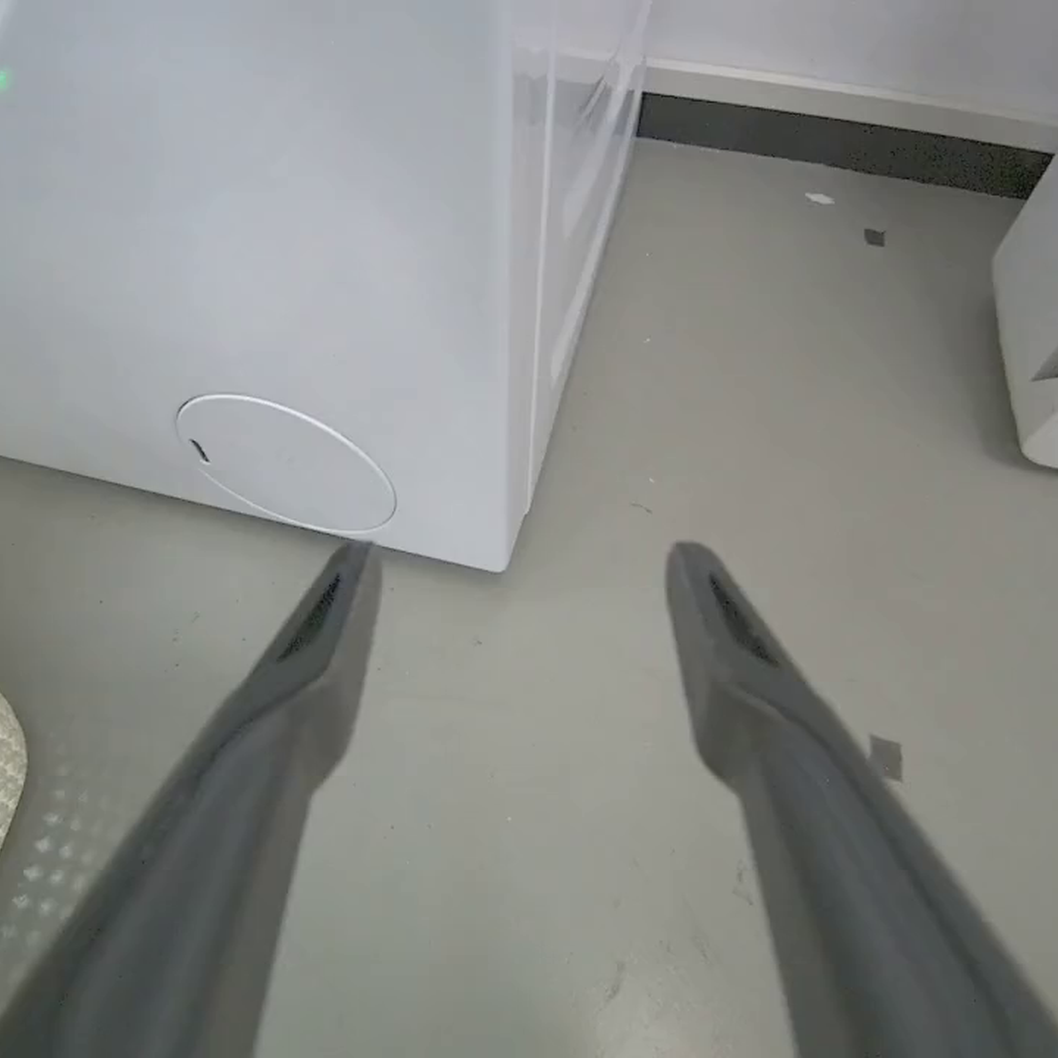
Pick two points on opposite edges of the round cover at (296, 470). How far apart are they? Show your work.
Actual size ~ 11.4 cm
Opposite edges: (175, 420), (394, 510)
Apparent size = sqrt((394 - 175)**2 + (510 - 420)**2) = 237 px
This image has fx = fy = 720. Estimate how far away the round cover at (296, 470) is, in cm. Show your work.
Depth = focal length * actual size / apparent size = 720 * 11.4 / 237 = 34.6 cm
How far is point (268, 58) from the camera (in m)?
0.185
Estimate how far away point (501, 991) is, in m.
0.313
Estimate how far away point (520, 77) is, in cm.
18.5
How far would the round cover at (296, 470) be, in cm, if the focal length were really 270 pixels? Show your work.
Depth = focal length * actual size / apparent size = 270 * 11.4 / 237 = 13.0 cm
